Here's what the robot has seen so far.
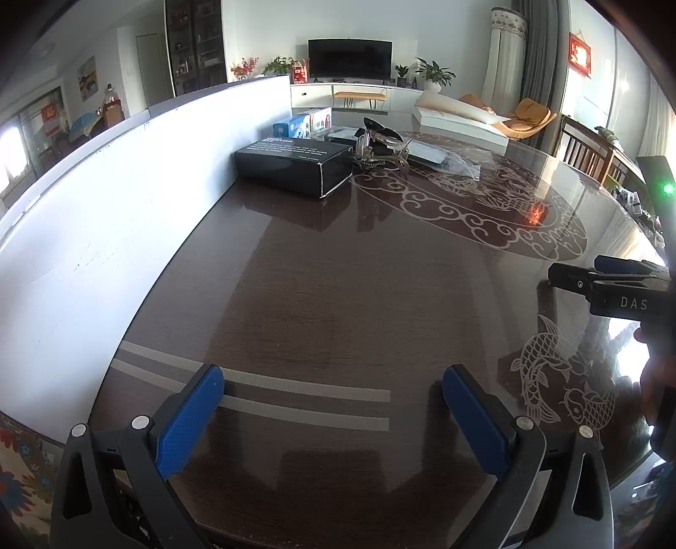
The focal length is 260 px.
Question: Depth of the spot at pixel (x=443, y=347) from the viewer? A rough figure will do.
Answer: around 5in

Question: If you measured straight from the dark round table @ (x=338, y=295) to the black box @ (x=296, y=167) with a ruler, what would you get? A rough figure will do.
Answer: around 5in

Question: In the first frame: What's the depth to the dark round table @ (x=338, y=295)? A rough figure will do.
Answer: around 6in

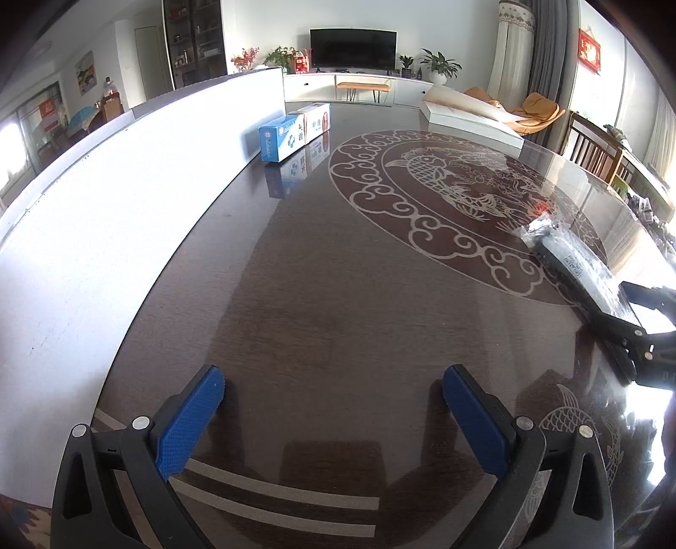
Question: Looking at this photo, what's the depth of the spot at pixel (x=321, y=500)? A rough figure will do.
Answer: around 3in

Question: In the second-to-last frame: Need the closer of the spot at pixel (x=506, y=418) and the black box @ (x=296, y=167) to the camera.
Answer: the spot at pixel (x=506, y=418)

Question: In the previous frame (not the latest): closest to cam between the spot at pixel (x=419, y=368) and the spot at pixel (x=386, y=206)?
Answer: the spot at pixel (x=419, y=368)

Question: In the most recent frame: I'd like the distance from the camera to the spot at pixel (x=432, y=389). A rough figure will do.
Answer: around 4in

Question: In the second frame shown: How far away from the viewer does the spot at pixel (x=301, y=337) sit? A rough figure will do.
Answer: around 5in

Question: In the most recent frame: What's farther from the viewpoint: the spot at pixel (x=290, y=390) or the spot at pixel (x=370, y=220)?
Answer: the spot at pixel (x=370, y=220)

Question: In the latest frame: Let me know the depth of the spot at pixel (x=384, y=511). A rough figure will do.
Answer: around 3in

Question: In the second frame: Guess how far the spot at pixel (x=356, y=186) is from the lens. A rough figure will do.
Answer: around 8in

